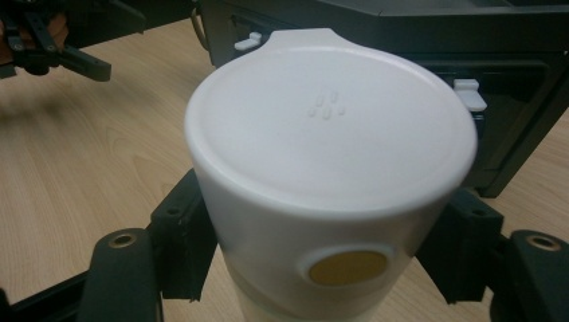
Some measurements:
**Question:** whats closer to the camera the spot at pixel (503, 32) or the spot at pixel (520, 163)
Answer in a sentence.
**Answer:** Between the spot at pixel (503, 32) and the spot at pixel (520, 163), the lens is nearest to the spot at pixel (503, 32).

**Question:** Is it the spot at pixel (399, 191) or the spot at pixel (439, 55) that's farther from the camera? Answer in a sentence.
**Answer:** Of the spot at pixel (399, 191) and the spot at pixel (439, 55), the more distant from the viewpoint is the spot at pixel (439, 55).

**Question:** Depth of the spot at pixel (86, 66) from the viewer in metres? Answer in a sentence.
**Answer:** From the viewpoint of this photo, the spot at pixel (86, 66) is 0.286 m away.

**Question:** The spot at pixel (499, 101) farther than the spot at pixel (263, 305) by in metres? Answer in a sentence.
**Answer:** Subtracting the depth of the spot at pixel (263, 305) from that of the spot at pixel (499, 101) gives 0.090 m.

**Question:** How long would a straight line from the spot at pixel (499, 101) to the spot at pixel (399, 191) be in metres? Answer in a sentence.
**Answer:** Measured in 3D, the distance from the spot at pixel (499, 101) to the spot at pixel (399, 191) is 0.163 m.

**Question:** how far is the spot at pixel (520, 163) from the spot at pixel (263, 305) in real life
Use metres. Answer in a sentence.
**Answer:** A string stretched from the spot at pixel (263, 305) to the spot at pixel (520, 163) would measure 0.214 m.

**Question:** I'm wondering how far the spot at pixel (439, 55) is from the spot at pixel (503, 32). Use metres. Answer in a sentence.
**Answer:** distance from the spot at pixel (503, 32) to the spot at pixel (439, 55) is roughly 0.030 m

